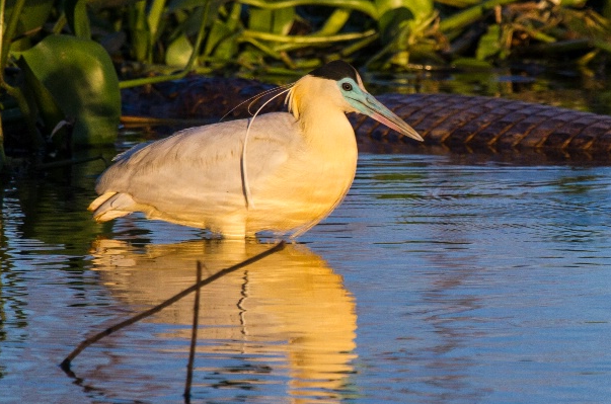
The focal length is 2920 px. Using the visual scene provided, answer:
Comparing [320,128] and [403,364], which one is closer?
[403,364]

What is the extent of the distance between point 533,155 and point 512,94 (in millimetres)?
6253

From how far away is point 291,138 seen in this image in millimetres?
11266

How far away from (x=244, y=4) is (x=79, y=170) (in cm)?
1073

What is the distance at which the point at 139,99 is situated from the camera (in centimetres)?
2096

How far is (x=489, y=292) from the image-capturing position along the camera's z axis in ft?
31.7

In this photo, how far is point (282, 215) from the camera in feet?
36.7

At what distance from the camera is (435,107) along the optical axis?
59.9 ft

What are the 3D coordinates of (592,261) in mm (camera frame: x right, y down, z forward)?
(1039, 217, 10591)

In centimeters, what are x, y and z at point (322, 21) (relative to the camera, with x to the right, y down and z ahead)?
(16, -172, 2789)

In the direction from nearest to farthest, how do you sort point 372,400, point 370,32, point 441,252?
point 372,400 < point 441,252 < point 370,32

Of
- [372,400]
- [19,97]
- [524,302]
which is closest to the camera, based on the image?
[372,400]

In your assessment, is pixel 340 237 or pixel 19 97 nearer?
pixel 340 237

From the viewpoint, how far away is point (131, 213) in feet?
43.0

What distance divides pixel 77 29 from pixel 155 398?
9.49m

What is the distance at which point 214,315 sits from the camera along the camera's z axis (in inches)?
357

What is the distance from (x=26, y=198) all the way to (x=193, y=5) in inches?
195

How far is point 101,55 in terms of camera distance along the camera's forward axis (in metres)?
15.8

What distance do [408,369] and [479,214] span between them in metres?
5.01

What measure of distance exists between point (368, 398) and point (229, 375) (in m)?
0.55

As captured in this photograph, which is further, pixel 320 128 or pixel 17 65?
pixel 17 65

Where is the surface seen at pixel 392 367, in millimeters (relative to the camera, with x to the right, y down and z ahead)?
(235, 446, 7890)

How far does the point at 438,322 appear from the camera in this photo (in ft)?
29.0
